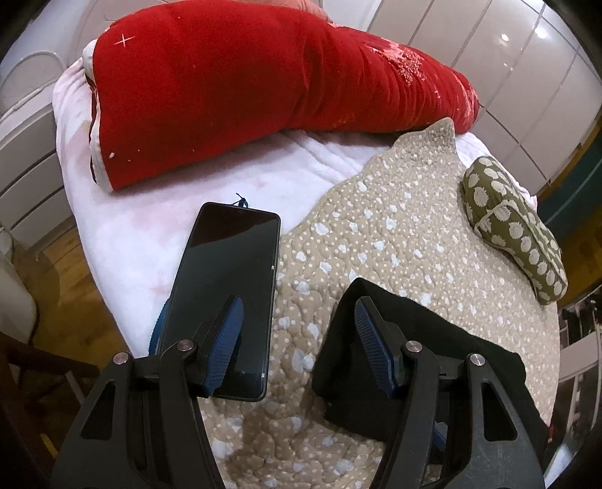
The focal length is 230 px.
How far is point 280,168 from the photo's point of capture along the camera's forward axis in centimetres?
26.9

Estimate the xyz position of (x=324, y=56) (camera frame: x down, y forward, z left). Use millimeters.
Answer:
(-202, 185, -29)

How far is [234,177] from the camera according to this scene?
24.2 cm

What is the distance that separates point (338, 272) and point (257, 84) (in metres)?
0.190

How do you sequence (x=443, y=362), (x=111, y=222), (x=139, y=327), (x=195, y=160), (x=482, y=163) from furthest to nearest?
1. (x=482, y=163)
2. (x=195, y=160)
3. (x=111, y=222)
4. (x=139, y=327)
5. (x=443, y=362)

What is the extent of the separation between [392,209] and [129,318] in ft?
1.000

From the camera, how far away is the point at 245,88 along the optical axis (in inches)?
6.55

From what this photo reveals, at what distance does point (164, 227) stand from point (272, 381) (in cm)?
15.1

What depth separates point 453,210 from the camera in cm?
36.0

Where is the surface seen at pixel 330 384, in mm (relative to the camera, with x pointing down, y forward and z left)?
(95, 139, -22)

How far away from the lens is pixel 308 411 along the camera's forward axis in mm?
135

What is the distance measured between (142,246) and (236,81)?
0.522 feet

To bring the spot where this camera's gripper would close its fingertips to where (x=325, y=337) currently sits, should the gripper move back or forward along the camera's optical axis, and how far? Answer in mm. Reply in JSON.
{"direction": "forward", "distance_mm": 40}

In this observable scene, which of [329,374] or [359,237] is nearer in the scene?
[329,374]

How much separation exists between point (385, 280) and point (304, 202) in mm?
119

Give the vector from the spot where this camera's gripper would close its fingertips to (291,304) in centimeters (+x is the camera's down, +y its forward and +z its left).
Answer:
(1.1, 4.8, 0.5)

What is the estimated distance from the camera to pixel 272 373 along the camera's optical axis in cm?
14.3

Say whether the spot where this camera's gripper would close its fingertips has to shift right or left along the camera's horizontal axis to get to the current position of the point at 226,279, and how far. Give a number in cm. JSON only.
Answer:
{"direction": "left", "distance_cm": 5.3}

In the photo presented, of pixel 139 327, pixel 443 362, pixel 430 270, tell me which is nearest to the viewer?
pixel 443 362

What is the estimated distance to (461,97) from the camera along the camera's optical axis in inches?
17.54

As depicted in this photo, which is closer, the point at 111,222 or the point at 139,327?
the point at 139,327

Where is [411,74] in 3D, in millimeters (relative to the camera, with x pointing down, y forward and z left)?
(-307, 293, -203)

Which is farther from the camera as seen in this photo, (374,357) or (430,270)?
(430,270)

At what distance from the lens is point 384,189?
295mm

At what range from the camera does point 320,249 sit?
21.6cm

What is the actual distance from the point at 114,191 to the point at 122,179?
2.7 cm

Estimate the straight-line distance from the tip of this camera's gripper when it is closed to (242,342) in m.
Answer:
0.049
